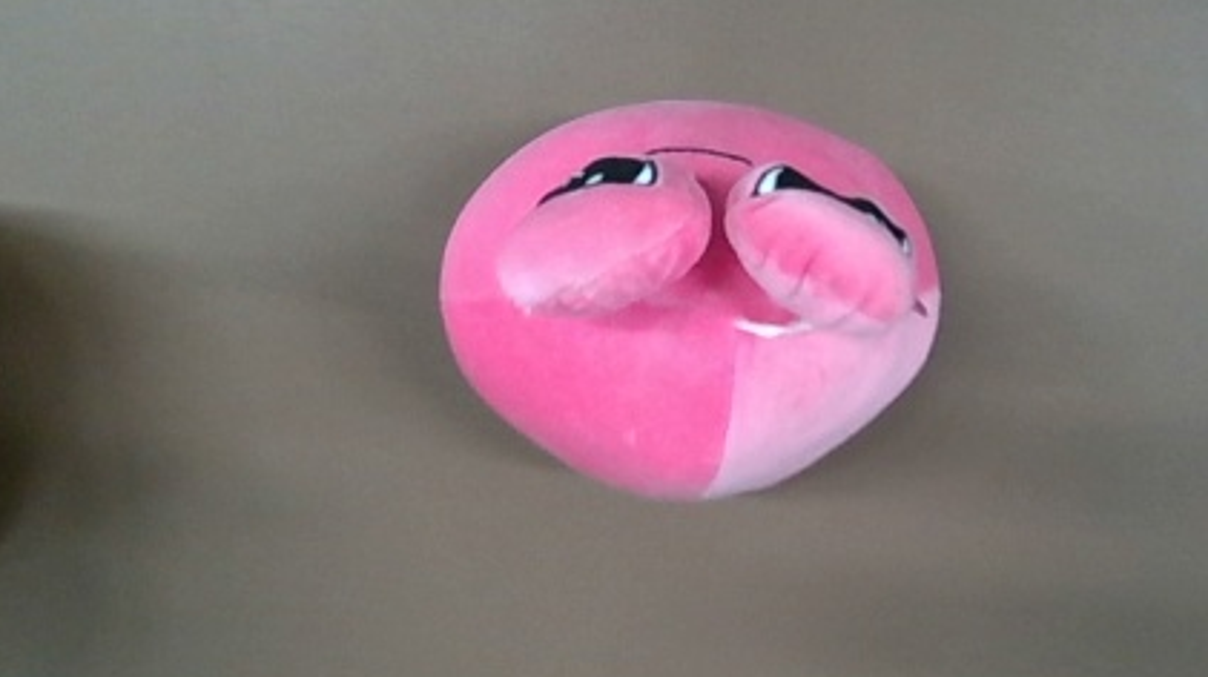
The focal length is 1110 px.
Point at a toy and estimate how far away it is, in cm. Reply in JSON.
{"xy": [678, 365], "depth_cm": 35.2}
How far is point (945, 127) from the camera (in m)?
0.467
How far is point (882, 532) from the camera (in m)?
0.505
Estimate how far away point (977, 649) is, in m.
0.515
